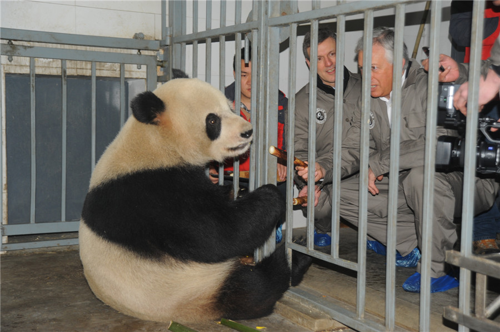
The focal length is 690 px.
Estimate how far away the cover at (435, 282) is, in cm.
256.6
